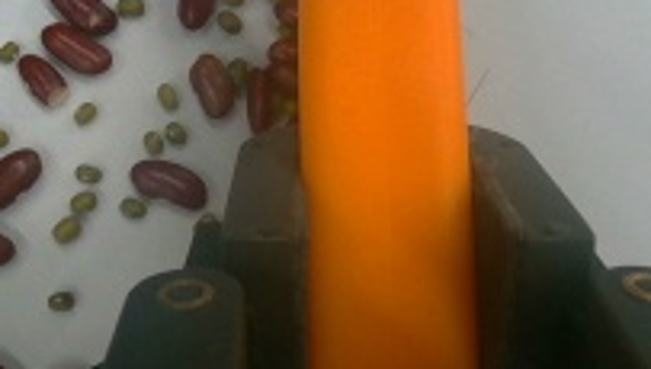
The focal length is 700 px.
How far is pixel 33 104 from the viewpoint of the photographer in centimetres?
14.3

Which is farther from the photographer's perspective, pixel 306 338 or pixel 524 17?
pixel 524 17

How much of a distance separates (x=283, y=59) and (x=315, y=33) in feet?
0.249

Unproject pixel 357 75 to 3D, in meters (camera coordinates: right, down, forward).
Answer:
(0.004, -0.012, 0.076)

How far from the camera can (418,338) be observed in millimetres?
77

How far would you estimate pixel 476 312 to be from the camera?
80 mm

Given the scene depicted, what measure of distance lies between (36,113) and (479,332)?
0.341ft

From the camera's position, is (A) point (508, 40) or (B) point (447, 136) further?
(A) point (508, 40)

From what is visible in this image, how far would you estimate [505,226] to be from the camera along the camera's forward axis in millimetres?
74

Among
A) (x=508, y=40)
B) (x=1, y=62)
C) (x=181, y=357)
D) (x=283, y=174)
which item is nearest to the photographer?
(x=181, y=357)

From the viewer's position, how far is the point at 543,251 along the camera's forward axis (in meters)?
0.071

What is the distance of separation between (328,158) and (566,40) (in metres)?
0.118

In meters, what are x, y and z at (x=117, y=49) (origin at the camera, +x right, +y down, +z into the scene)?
(-0.044, -0.029, 0.148)

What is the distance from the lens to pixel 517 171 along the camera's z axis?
0.280 ft

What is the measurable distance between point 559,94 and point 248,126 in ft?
0.252

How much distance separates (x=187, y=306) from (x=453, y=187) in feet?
0.104

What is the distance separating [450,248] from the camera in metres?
0.078

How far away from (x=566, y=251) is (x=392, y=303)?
19 mm

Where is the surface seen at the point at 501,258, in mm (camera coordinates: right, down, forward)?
(19, 8, 74)

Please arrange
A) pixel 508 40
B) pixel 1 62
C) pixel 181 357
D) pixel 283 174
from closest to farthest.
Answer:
pixel 181 357 → pixel 283 174 → pixel 1 62 → pixel 508 40

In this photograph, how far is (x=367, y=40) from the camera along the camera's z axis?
76 millimetres

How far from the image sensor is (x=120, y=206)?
5.61 inches
